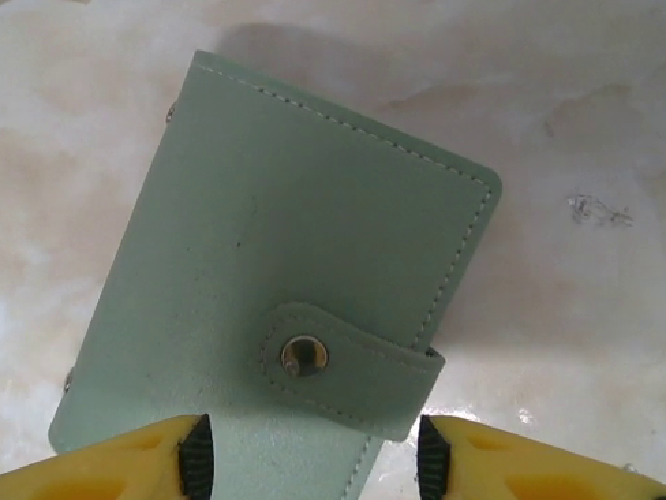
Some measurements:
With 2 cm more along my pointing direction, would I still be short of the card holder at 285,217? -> Yes.
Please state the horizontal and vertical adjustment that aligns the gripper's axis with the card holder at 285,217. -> Left: 0.6 cm, then up: 2.6 cm.
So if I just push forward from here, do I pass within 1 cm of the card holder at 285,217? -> No.
